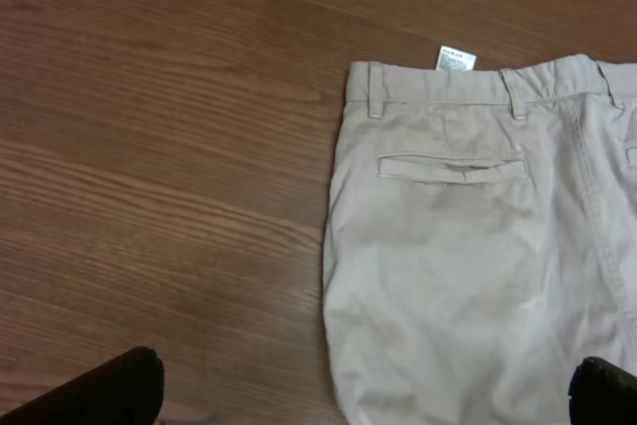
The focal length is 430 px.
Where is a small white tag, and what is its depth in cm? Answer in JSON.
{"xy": [455, 60], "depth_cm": 43.0}
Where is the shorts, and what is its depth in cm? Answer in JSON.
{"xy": [561, 219], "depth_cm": 41.7}
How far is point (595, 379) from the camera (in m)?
0.087
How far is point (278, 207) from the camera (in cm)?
37.7
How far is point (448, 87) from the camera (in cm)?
42.3
